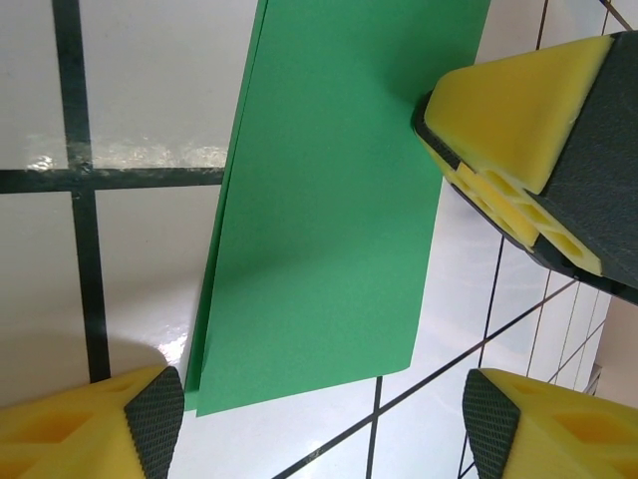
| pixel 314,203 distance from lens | 11.3 centimetres |
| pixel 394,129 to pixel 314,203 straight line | 4.0 centimetres |
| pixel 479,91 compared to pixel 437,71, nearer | Pixel 479,91 |
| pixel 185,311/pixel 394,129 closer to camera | Pixel 185,311 |
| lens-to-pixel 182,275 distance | 9.1 centimetres |
